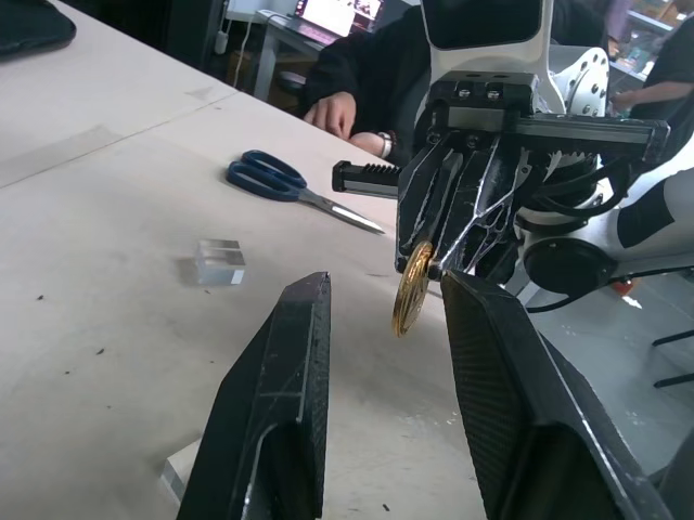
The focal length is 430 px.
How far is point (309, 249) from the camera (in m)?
0.392
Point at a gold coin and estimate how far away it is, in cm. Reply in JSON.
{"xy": [410, 295], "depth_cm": 10.4}
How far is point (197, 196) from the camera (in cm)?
38.9
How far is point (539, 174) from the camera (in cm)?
16.7
